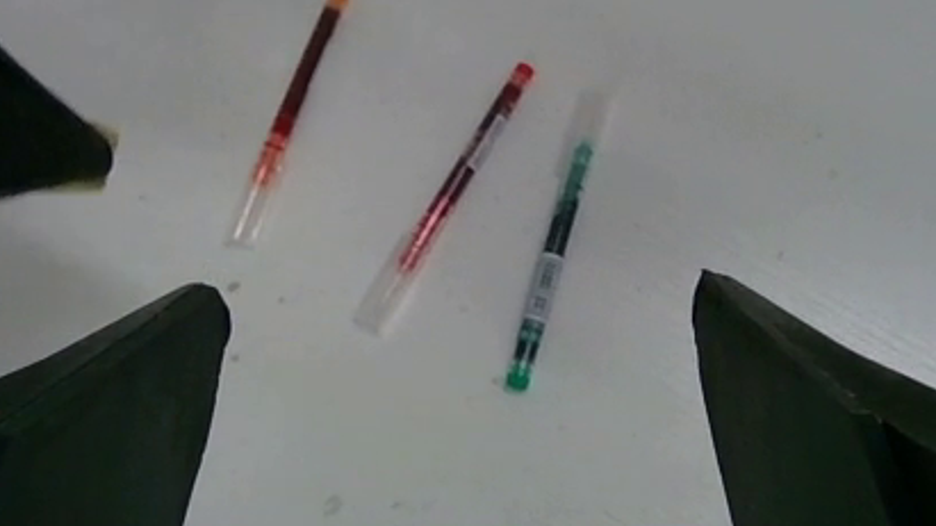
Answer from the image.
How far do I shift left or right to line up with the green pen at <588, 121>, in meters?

right by 0.052

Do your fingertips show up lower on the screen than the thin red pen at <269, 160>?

yes

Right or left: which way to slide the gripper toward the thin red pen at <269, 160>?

left

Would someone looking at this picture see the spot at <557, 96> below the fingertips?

no

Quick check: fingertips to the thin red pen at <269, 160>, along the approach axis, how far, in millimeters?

202

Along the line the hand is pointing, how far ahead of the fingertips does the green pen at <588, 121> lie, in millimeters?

207

